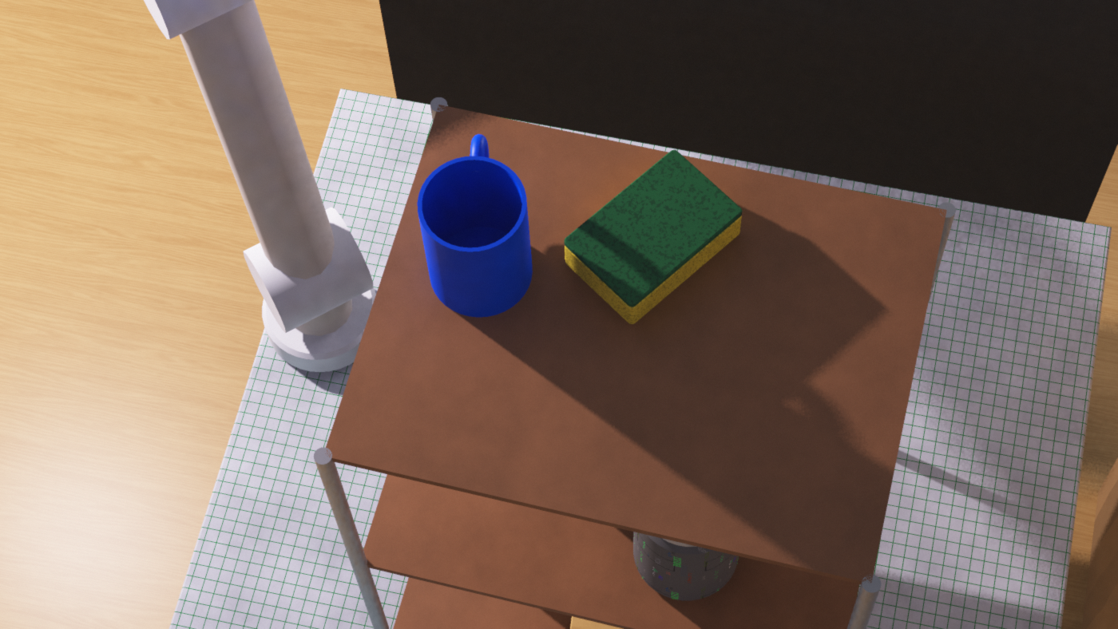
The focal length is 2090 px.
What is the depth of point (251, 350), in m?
2.665
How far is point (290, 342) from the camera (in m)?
1.904
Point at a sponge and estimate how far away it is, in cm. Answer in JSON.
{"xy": [652, 236], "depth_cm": 144.3}
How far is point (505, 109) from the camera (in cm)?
234.0
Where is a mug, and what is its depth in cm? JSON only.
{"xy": [476, 219], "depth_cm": 147.4}
